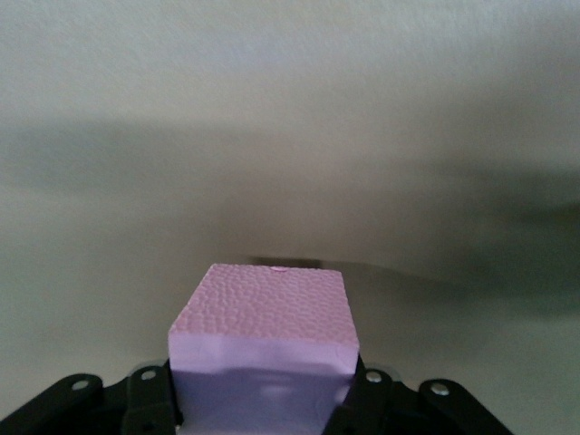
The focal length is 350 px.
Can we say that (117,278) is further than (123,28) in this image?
Yes

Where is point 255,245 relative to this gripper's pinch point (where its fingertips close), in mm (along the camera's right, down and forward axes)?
(-9, -50, 15)

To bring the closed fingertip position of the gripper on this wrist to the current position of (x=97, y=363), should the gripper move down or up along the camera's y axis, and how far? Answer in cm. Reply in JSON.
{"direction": "down", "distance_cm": 2.6}

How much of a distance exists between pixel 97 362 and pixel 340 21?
23.1 cm

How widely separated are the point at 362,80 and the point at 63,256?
177mm

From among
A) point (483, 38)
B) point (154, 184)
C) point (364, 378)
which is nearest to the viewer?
point (364, 378)

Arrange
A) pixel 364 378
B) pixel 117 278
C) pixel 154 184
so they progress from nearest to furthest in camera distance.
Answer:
pixel 364 378
pixel 154 184
pixel 117 278

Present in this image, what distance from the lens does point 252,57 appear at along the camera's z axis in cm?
14.7

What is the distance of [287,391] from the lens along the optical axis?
11.0 centimetres

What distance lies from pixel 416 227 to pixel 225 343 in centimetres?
11.1

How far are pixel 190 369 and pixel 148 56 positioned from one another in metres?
0.127

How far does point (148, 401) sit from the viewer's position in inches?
3.76

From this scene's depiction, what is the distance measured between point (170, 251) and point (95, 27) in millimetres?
105

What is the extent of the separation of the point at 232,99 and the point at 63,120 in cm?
8.0

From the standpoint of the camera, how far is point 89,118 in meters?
0.160

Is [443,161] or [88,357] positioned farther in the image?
[88,357]

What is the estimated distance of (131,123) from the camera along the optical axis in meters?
0.160

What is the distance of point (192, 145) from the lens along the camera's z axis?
162 mm

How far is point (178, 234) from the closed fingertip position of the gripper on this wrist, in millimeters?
75

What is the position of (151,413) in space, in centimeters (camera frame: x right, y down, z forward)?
(-3.6, 4.8, 8.8)

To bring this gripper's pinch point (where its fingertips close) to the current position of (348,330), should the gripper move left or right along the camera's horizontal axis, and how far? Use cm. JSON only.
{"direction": "right", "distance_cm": 2.8}

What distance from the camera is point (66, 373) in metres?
0.220

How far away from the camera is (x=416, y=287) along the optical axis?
0.608 ft

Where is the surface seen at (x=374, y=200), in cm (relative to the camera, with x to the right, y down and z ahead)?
(3.9, -1.0, 16.9)

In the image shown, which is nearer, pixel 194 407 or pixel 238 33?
pixel 194 407

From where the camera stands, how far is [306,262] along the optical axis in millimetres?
182

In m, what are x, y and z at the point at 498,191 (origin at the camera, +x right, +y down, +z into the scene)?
(0.097, -0.014, 0.165)
